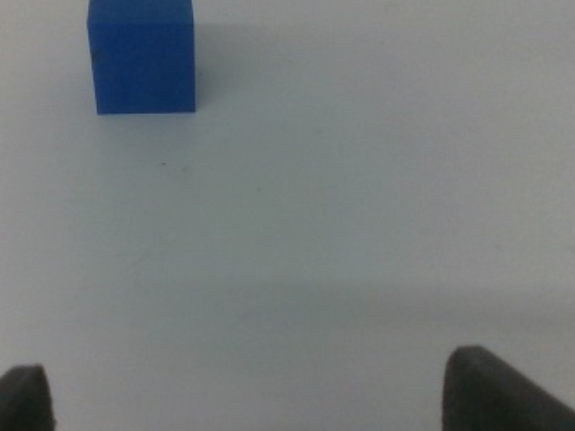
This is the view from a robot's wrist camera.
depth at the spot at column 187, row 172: 356 millimetres
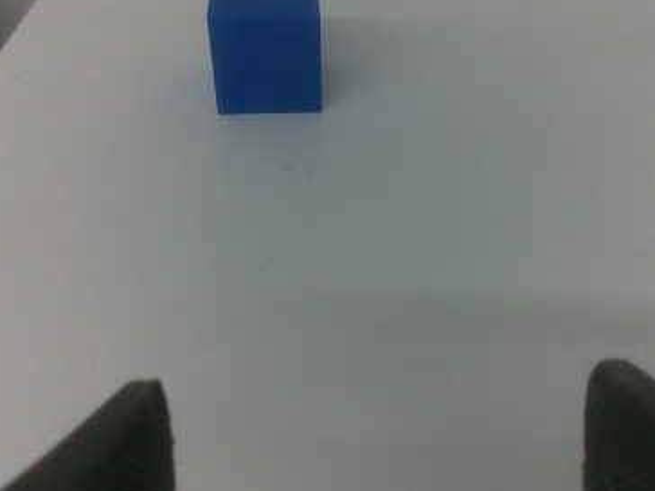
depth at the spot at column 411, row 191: 348 millimetres
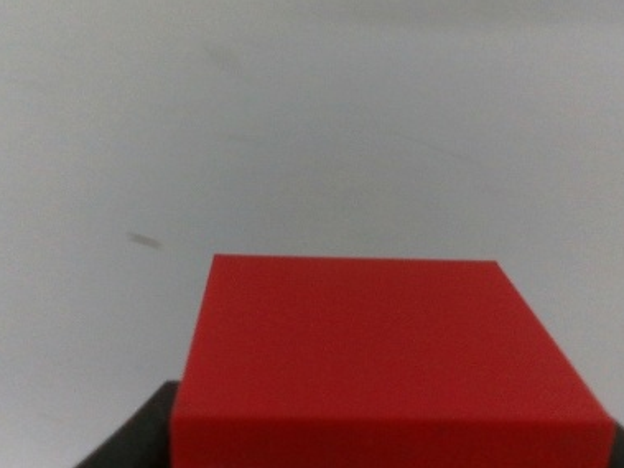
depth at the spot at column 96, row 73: 214 millimetres
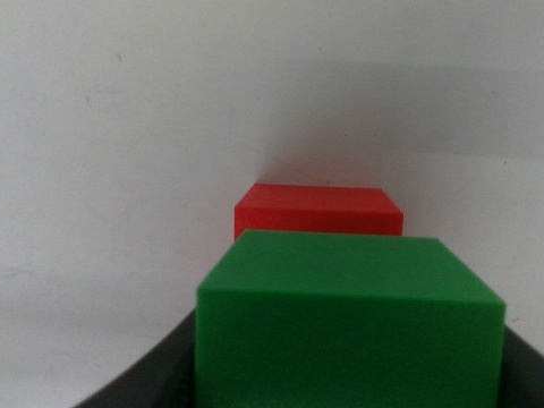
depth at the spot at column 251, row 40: 184 millimetres
